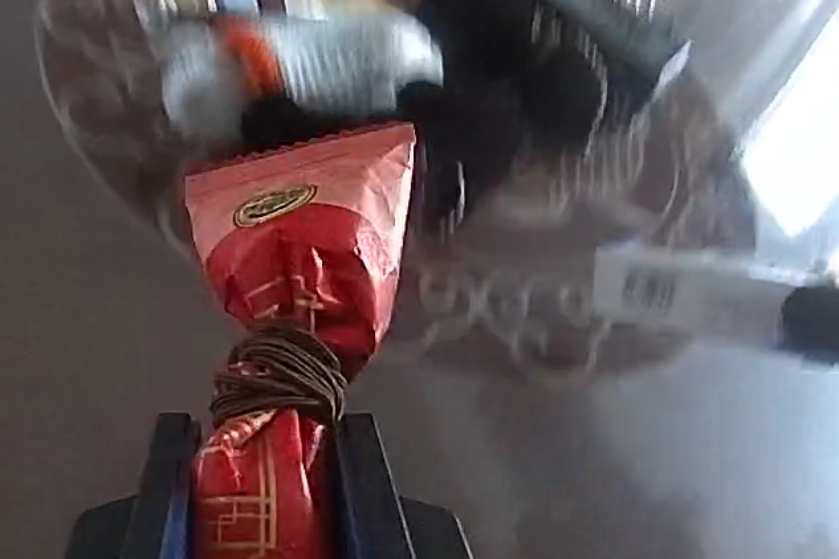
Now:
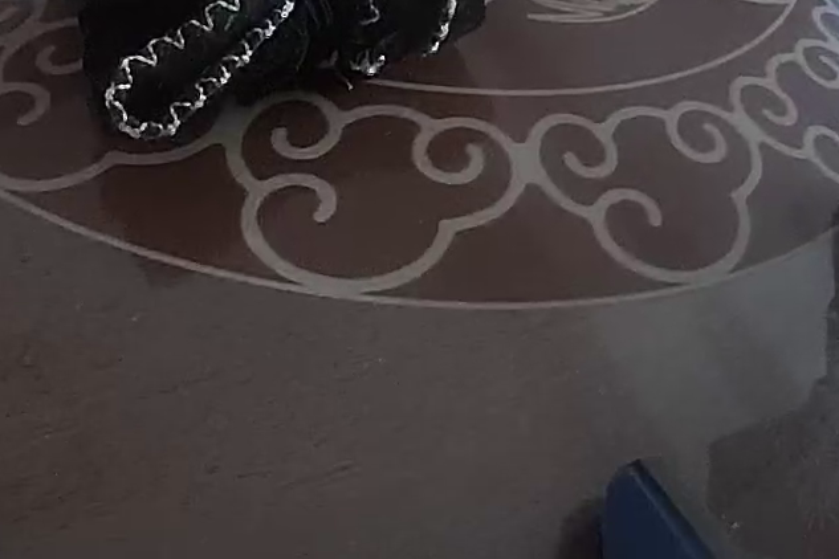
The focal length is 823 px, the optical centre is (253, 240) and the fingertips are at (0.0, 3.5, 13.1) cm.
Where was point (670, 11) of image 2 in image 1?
[575, 224]
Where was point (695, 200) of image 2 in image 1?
[567, 341]
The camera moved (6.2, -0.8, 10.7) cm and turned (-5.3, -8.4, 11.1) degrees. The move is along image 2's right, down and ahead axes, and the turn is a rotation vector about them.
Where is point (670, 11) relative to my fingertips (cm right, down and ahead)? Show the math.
In image 1: (575, 224)
Lens distortion: too large to triangulate
Depth ≈ 17.1 cm
Right of the camera ≈ 9.8 cm
Down from the camera ≈ -5.4 cm
Offset = (right, down, depth) − fingertips = (9.8, -5.4, 17.1) − (0.0, 3.5, 13.1) = (9.8, -8.9, 4.0) cm
Between the fingers? no
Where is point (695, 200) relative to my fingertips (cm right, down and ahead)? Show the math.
In image 1: (567, 341)
Lens distortion: too large to triangulate
Depth ≈ 13.9 cm
Right of the camera ≈ 8.3 cm
Down from the camera ≈ -0.8 cm
Offset = (right, down, depth) − fingertips = (8.3, -0.8, 13.9) − (0.0, 3.5, 13.1) = (8.3, -4.3, 0.8) cm
Between the fingers? no
